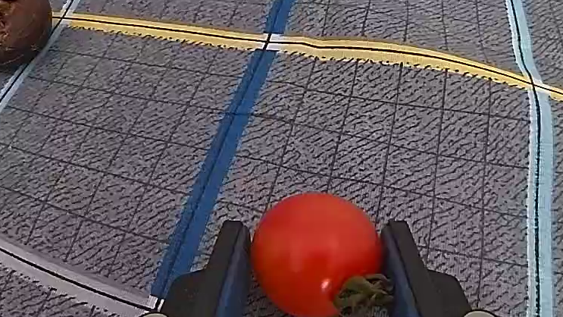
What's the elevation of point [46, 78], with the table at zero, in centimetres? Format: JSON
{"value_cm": 0.0}
